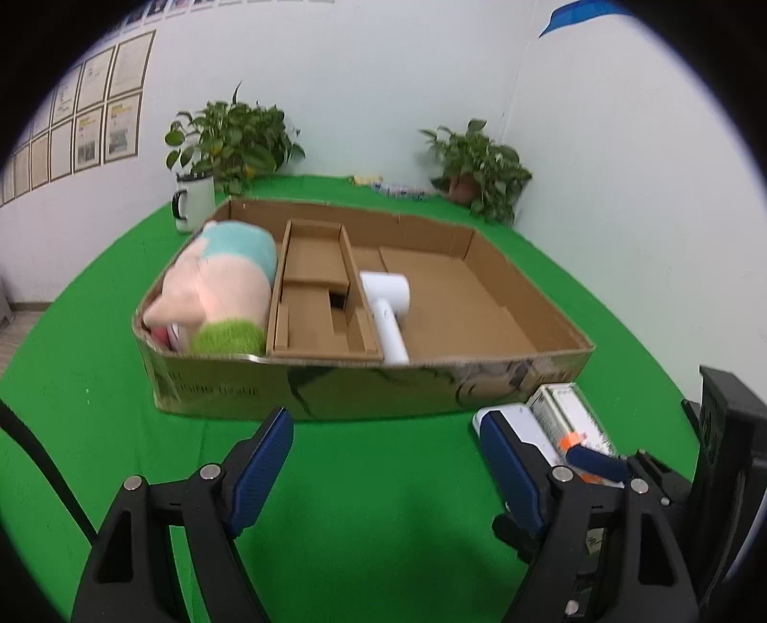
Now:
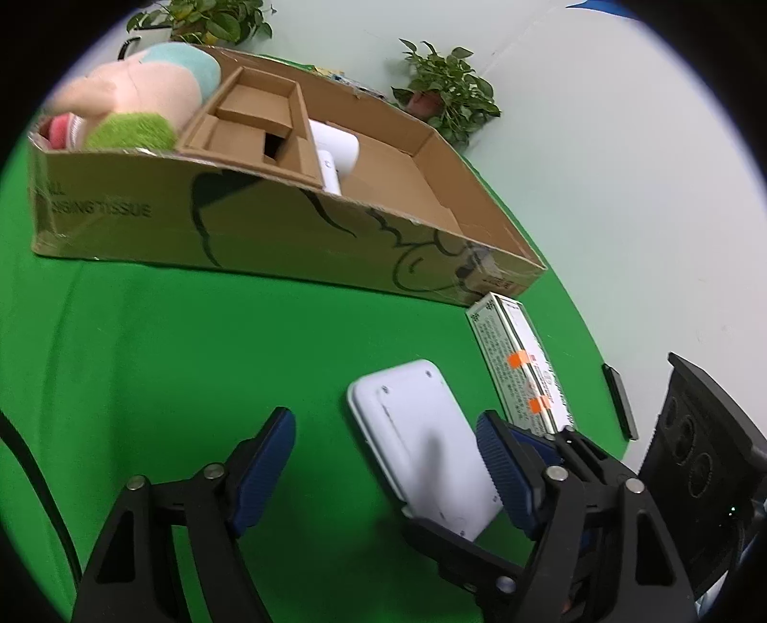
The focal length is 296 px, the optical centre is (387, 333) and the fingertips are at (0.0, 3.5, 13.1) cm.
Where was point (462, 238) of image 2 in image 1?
[505, 361]
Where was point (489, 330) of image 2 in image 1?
[543, 420]
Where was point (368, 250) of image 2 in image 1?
[430, 390]
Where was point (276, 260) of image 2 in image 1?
[360, 409]
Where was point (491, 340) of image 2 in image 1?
[546, 428]
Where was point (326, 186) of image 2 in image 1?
[387, 351]
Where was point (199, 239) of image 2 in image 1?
[299, 405]
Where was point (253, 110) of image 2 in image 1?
[312, 271]
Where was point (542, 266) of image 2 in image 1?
[589, 347]
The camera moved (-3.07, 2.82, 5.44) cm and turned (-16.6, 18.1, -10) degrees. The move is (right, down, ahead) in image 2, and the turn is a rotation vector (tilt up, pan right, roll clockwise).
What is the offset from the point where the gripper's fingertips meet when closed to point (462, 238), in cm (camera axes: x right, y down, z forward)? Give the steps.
Match in image 1: (505, 361)
Lens distortion: small
With the camera's turn undone = (505, 361) rotated by (16.6, -18.1, 10) degrees = (407, 286)
Parallax in x = 407 - 462 = -55 px
Pixels from centre = 407 - 387 = 20 px
Depth = (focal length · move right - pixels from centre · move ahead) / parallax = (296 · (-3.07) - 20 · 5.44) / (-55) = (-908.72 - 108.8) / (-55) = -1017.52 / (-55) = 18.5 cm
Right of the camera ≈ 5.0 cm
Down from the camera ≈ -6.3 cm
Offset = (right, down, depth) - fingertips = (5.0, -6.3, 18.5) - (0.0, 3.5, 13.1) = (5.0, -9.8, 5.4) cm
Between the fingers? no
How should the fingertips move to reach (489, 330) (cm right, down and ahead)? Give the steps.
Match in image 1: (543, 420)
Lens distortion: too large to triangulate
Depth by eye ≈ 25.5 cm
Right of the camera ≈ 9.2 cm
Down from the camera ≈ -0.2 cm
Offset = (right, down, depth) - fingertips = (9.2, -0.2, 25.5) - (0.0, 3.5, 13.1) = (9.2, -3.7, 12.4) cm
Between the fingers? no
